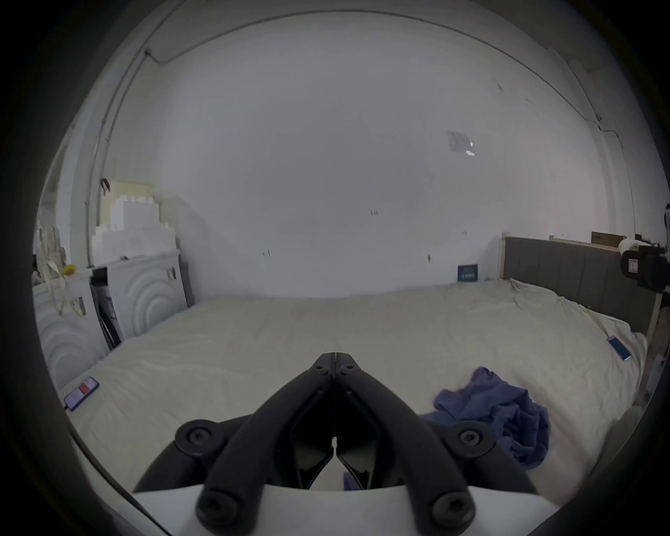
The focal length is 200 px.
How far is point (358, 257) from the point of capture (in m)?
1.122

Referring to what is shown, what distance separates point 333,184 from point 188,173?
1028mm

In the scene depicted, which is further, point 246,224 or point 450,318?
point 246,224

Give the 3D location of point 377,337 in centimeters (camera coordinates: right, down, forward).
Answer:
(13.8, 22.5, 61.4)

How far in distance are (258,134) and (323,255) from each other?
34.40 inches

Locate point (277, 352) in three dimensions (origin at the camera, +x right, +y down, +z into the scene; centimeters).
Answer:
(-17.4, 25.3, 54.3)

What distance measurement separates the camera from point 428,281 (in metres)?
1.149

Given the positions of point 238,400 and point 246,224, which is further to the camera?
point 246,224

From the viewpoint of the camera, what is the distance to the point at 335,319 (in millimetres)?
786

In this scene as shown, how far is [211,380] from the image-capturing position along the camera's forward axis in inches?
15.38

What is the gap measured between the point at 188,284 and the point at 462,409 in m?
1.580

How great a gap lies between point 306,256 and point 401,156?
826mm

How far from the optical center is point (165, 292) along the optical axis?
0.864 meters

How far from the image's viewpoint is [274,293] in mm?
1159

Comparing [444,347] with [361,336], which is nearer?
[444,347]

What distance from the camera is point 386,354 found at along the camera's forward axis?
51.7cm

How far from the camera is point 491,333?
50.9 cm

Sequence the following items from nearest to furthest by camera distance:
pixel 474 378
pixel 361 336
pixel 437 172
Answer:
pixel 474 378, pixel 361 336, pixel 437 172

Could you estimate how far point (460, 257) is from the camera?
3.692 feet

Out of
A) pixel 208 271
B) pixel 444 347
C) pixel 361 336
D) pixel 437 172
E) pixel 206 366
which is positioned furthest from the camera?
pixel 208 271

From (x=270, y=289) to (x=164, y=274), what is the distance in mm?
672

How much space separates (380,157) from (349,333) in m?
0.967

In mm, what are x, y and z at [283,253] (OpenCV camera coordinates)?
(-303, -90, 1117)
